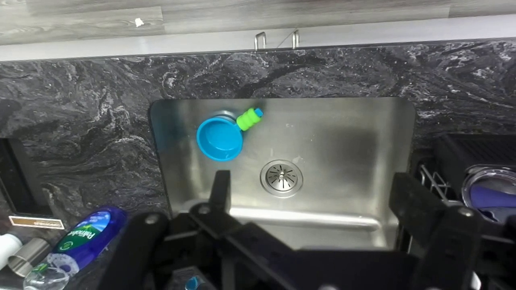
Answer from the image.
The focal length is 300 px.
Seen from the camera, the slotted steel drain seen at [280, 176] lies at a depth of 79.8cm.
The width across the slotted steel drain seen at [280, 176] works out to 11.3cm.
